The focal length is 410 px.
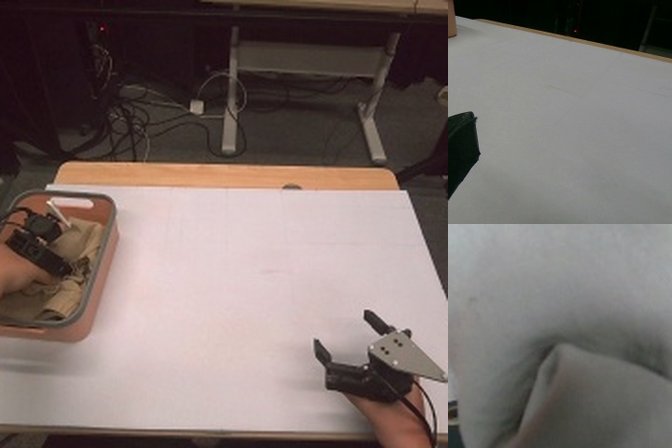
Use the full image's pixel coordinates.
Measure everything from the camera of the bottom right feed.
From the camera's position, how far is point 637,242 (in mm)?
68

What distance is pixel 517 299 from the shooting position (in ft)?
0.234

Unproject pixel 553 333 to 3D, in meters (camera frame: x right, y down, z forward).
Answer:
(-0.001, 0.000, 0.072)

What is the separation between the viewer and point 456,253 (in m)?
0.072

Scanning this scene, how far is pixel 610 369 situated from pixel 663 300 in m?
0.015

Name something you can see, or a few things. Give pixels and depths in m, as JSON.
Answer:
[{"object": "beige cloth", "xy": [604, 272], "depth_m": 0.070}]

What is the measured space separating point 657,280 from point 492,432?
3.9 centimetres

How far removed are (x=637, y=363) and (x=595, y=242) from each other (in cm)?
2.2

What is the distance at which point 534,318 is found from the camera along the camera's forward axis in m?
0.071

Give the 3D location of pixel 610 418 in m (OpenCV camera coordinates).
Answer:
(0.008, 0.013, 0.064)

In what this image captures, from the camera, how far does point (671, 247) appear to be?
68 millimetres

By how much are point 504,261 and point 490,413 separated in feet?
0.087

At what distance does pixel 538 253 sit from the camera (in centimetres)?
7.1

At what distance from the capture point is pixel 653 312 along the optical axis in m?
0.070

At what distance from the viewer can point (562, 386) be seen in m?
0.066
